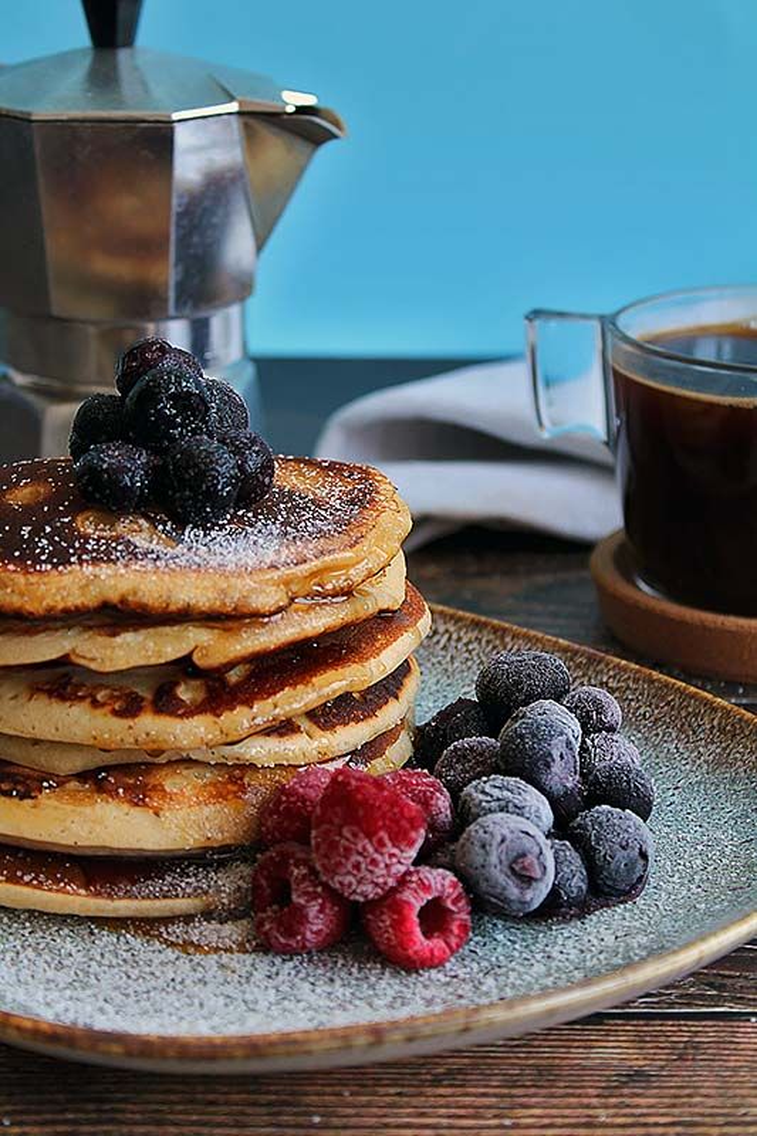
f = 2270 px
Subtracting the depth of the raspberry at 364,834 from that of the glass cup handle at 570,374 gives 0.204 m.
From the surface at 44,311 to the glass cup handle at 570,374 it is 0.135 m.
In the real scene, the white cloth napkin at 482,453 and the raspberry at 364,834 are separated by 0.266 m, point to point.
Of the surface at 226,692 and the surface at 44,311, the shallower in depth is the surface at 226,692.
